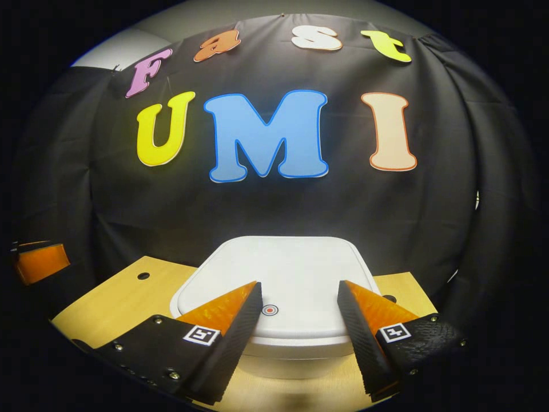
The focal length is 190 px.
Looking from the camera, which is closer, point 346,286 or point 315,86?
point 346,286

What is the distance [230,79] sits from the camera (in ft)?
1.40

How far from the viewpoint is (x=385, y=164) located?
1.450 ft

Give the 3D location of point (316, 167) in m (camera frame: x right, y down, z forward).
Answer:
(0.109, -0.117, 0.466)

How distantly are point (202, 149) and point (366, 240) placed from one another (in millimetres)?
584

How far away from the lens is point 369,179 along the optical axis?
0.46 meters

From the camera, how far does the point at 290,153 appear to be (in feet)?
1.51

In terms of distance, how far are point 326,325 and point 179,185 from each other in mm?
566

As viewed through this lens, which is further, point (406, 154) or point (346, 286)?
point (406, 154)

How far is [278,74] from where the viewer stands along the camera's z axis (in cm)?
41.0

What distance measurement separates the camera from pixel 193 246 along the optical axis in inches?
22.73

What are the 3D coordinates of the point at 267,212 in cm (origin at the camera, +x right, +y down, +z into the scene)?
(-1.9, 2.1, 51.5)

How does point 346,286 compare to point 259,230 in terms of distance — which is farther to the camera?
point 259,230

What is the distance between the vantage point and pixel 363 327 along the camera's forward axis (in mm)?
72

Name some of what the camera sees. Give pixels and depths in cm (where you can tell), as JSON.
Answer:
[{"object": "desk", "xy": [121, 297]}, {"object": "bin", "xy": [281, 297], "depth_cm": 15.6}]

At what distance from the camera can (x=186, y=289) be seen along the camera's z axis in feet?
0.55

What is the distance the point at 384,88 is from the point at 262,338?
2.269 feet

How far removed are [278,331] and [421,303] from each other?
51.8 cm
